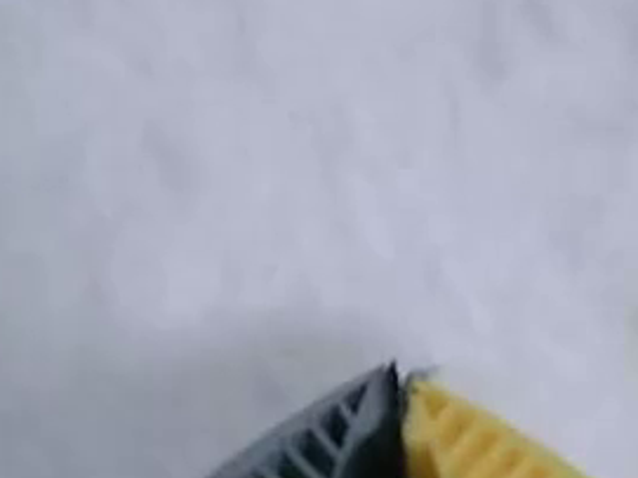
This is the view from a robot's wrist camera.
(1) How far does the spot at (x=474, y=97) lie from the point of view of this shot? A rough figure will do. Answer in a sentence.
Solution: The camera is separated from the spot at (x=474, y=97) by 6 in.
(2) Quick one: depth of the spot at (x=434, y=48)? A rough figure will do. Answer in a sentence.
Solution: The spot at (x=434, y=48) is at a depth of 6 in.
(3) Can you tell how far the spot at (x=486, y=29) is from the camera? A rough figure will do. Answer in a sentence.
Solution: The distance between the lens and the spot at (x=486, y=29) is 6 in.
